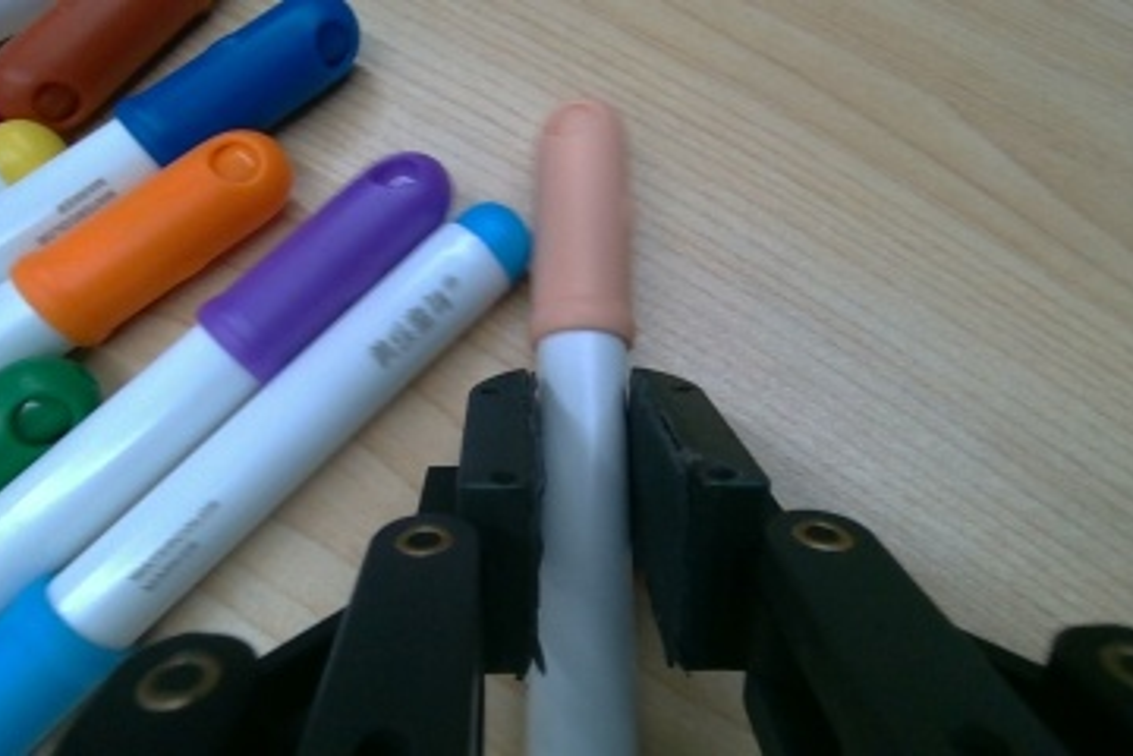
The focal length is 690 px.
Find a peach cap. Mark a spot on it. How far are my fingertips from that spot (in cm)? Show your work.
Where the fingertips would meet: pixel (574, 430), depth ≈ 11.2 cm
Peach cap: pixel (583, 237), depth ≈ 9.9 cm
Ahead = object depth - fingertip depth = 9.9 - 11.2 = -1.3 cm
Right of the fingertips ≈ 0.0 cm
Down from the fingertips ≈ -2.9 cm
Straight-line distance = √(ahead² + right² + down²) = √((-1.3)² + 0.0² + (-2.9)²) = 3.2 cm
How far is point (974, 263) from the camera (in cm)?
12.4
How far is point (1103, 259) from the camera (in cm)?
12.4
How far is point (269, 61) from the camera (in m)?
0.125
